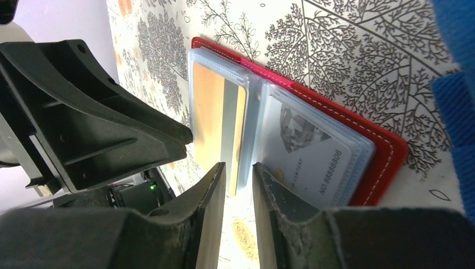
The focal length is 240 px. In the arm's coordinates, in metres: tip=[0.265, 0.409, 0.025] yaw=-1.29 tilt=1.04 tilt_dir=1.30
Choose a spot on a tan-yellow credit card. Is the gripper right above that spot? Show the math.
Tan-yellow credit card: pixel (220, 95)
Where the gripper would land: (247, 163)
Error right in the image ≈ -0.023 m
Error up in the image ≈ 0.040 m
Image right, in the arm's axes = (cos(yaw), sin(yaw)) = (cos(-1.29), sin(-1.29)) = (0.277, -0.961)
Image up, in the arm's axes = (-sin(yaw), cos(yaw)) = (0.961, 0.277)
Move = error right × image right + error up × image up = -0.023 × (0.277, -0.961) + 0.040 × (0.961, 0.277) = (0.032, 0.033) m
Goal = tip + move = (0.265, 0.409) + (0.032, 0.033) = (0.297, 0.442) m
Distance to move = √(0.032² + 0.033²) = 0.046 m
Lined up (within 0.02 m)? 0.046 ≥ 0.02, so no
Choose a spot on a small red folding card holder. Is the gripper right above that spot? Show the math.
Small red folding card holder: pixel (386, 162)
Where the gripper would land: (247, 163)
Error right in the image ≈ 0.075 m
Error up in the image ≈ 0.032 m
Image right, in the arm's axes = (cos(yaw), sin(yaw)) = (cos(-1.29), sin(-1.29)) = (0.277, -0.961)
Image up, in the arm's axes = (-sin(yaw), cos(yaw)) = (0.961, 0.277)
Move = error right × image right + error up × image up = 0.075 × (0.277, -0.961) + 0.032 × (0.961, 0.277) = (0.052, -0.063) m
Goal = tip + move = (0.265, 0.409) + (0.052, -0.063) = (0.317, 0.346) m
Distance to move = √(0.052² + (-0.063)²) = 0.082 m
Lined up (within 0.02 m)? 0.082 ≥ 0.02, so no
